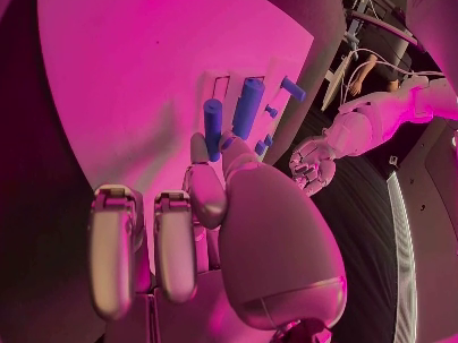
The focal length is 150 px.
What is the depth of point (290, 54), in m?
0.21
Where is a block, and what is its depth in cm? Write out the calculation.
Pixel: (247, 106)
Endpoints: (237, 103), (258, 110)
Span in pixels = sqrt((258 - 237)^2 + (110 - 103)^2) = 22 px
Physical span: about 2.3 cm
Depth = focal length * physical span / span in pixels = 150 * 2.3 / 22 = 15.7 cm
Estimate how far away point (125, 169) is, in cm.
11.0
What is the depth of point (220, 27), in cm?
10.2
